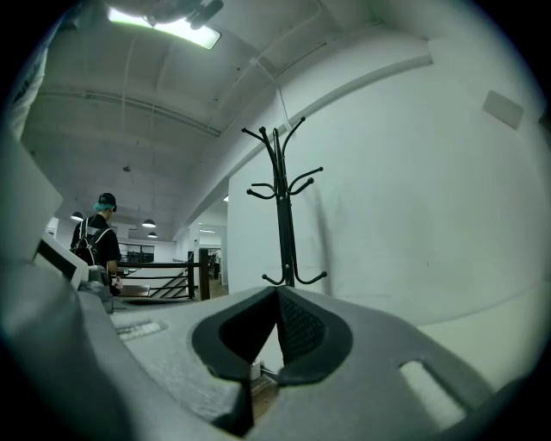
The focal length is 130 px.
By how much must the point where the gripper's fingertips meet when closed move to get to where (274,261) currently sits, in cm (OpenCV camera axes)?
(-0.8, 25.5, 83.5)

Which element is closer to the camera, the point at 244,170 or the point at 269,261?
the point at 269,261

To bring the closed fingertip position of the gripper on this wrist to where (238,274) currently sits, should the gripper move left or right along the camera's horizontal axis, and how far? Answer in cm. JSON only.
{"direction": "left", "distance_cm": 37.2}

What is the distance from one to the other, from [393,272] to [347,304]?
624mm

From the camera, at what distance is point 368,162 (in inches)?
22.71

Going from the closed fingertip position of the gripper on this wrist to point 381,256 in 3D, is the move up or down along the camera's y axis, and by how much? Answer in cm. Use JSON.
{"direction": "down", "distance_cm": 11.3}

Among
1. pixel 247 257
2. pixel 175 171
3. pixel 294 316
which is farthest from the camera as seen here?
pixel 175 171

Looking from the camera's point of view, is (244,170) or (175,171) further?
(175,171)

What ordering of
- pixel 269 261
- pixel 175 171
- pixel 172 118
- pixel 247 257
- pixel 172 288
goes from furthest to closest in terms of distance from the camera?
pixel 175 171 > pixel 172 288 > pixel 172 118 > pixel 247 257 > pixel 269 261

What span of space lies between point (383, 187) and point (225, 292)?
498.4cm

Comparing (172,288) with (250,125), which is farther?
(172,288)

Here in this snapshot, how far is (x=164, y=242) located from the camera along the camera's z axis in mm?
5625

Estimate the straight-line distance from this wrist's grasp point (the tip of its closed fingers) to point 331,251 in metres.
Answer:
0.648

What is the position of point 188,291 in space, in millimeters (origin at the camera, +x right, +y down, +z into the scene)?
(-2015, 1654, 2456)

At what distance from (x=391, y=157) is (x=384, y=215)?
31.1 cm

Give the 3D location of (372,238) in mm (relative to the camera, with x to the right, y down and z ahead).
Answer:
(456, 86, 533)

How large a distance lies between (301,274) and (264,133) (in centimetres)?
76.0

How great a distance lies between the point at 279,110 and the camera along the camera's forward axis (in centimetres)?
112.9

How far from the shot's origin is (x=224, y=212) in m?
5.439

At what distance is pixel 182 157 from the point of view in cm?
289.3

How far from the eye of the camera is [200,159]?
3175mm

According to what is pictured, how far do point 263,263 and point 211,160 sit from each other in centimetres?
257.7

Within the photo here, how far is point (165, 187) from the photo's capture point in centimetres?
393.5

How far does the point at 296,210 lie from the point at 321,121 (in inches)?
27.92

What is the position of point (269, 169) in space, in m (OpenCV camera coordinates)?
(-0.057, -0.465, 1.143)

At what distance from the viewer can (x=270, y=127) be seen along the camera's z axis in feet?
3.827

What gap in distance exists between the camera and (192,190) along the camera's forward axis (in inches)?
135.40
